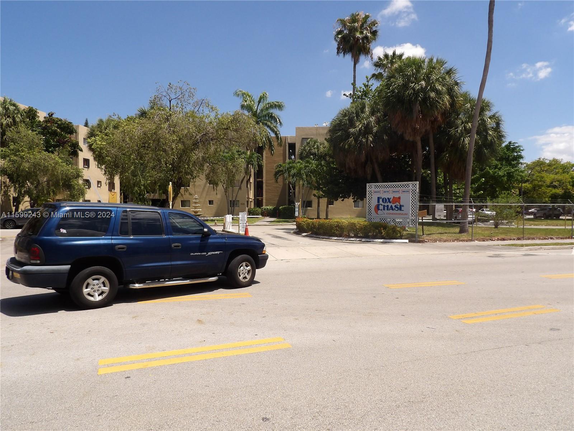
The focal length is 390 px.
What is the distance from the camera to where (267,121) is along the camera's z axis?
37.7 m

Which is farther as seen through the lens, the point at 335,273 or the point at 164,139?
the point at 164,139

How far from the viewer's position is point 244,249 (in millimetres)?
8305

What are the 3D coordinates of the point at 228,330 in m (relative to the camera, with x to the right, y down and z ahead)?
(-0.82, 1.60, 5.47)

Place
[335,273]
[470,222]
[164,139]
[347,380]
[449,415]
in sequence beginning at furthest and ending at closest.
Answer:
[470,222], [164,139], [335,273], [347,380], [449,415]

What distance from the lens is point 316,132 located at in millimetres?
46688

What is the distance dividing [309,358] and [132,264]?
3.80m

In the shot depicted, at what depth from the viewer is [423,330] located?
18.4 ft

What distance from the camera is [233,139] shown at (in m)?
24.2

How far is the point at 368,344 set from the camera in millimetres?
4984

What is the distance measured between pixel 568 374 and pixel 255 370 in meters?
3.37

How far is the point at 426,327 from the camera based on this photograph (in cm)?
576

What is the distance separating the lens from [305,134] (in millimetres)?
46844

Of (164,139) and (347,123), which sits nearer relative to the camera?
(164,139)

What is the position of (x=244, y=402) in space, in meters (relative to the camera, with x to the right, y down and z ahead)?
(-0.38, 1.67, 3.51)

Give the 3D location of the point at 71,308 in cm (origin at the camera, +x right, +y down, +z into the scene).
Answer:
(-360, 156, 657)

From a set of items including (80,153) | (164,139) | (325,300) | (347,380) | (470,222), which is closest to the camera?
(347,380)

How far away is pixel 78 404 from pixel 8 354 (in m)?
1.80

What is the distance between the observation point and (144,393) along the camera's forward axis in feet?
12.0

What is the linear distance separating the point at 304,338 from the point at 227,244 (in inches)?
131

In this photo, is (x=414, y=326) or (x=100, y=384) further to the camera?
(x=414, y=326)

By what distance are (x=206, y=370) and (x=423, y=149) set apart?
28932 mm

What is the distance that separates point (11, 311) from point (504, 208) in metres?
25.8
